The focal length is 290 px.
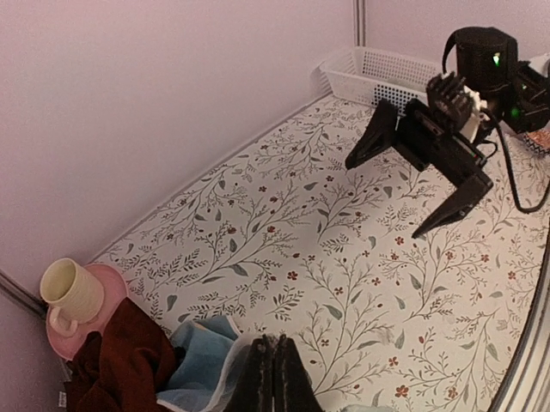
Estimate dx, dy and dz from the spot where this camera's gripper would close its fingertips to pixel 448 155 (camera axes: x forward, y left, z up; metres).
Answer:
(0.146, -0.165, 0.095)

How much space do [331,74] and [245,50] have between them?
0.28 m

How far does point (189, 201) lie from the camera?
24.20 inches

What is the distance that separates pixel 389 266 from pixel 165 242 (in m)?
0.41

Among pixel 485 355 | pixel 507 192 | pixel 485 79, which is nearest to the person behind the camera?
pixel 485 79

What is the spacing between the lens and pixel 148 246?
1.782 ft

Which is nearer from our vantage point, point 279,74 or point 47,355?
point 47,355

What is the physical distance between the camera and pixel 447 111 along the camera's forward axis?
195mm

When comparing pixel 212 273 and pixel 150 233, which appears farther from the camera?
pixel 150 233

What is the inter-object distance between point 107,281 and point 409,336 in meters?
0.53

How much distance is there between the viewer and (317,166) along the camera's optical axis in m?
0.64

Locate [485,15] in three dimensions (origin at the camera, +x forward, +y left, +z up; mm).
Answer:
(532, -575, 502)

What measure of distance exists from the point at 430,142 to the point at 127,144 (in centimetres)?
50.8

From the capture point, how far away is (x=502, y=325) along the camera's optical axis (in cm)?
33.6

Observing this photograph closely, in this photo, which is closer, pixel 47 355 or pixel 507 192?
pixel 47 355

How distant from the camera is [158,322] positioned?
43.1 centimetres

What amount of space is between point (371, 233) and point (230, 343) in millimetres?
300

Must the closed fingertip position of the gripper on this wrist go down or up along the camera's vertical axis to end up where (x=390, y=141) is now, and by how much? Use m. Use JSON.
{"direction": "up", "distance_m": 0.119}

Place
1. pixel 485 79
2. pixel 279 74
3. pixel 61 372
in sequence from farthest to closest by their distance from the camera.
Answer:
pixel 279 74
pixel 61 372
pixel 485 79

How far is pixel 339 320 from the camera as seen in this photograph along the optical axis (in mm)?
401

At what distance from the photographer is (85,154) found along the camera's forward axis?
0.46 meters

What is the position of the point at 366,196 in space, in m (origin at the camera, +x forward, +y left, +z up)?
(0.559, -0.185, 0.010)

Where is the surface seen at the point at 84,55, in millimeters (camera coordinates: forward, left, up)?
(372, 309, 241)

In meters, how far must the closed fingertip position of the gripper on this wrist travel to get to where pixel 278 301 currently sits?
0.36

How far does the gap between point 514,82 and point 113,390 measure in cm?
61.8

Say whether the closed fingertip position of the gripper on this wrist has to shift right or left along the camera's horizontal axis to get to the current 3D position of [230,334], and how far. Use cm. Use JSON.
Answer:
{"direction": "left", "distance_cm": 6.2}

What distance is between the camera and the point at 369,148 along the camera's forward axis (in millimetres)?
286
